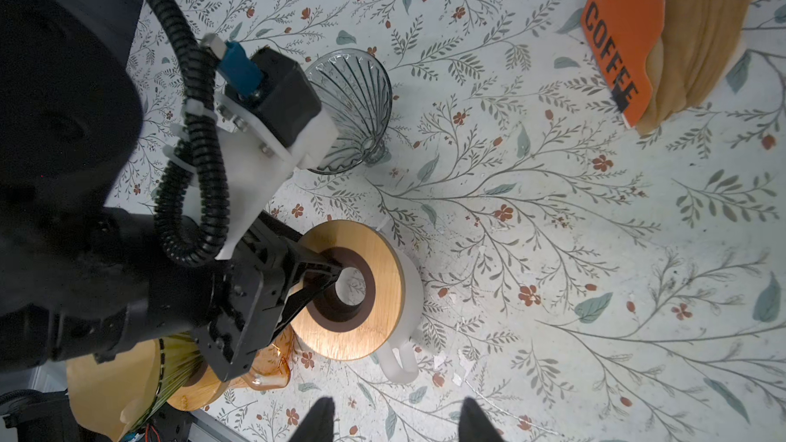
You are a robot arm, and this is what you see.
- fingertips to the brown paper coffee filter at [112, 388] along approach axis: 8.4 cm
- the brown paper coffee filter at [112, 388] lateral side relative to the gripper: left
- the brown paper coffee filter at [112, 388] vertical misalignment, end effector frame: 9.1 cm down
